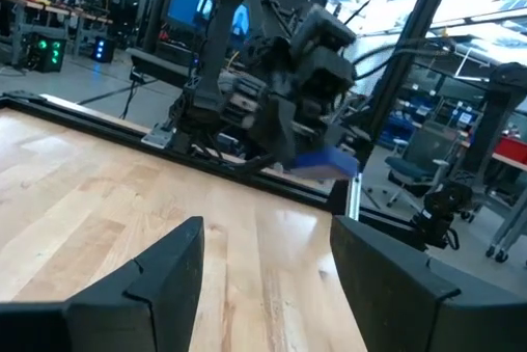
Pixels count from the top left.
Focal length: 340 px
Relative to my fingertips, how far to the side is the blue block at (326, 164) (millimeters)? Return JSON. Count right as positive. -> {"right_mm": 75}
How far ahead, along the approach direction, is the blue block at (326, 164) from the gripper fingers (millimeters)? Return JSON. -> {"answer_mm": 203}
